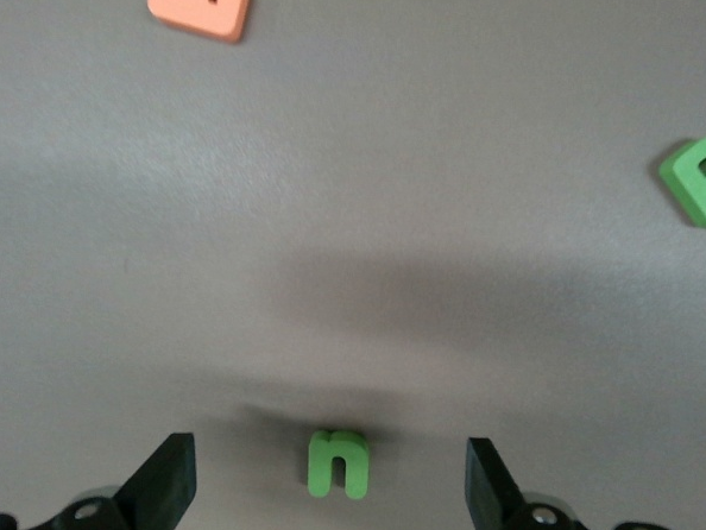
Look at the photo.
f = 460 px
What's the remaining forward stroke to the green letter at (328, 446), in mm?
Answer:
~12 millimetres
